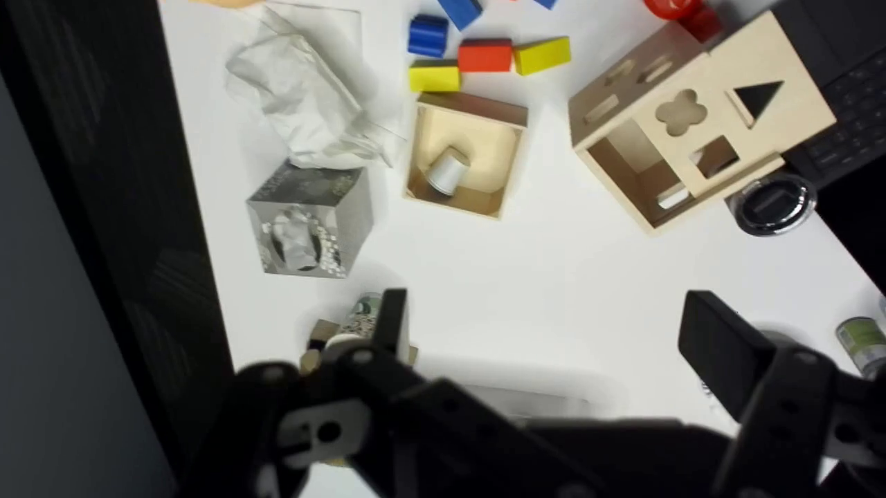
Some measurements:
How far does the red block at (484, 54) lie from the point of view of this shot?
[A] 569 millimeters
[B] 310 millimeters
[A]
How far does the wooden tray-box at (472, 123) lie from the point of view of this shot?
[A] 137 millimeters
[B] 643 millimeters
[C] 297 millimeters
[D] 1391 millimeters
[B]
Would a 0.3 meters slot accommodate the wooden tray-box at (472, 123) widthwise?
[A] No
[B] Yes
[B]
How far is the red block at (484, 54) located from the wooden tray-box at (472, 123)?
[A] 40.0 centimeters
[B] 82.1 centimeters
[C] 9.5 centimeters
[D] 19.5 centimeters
[C]
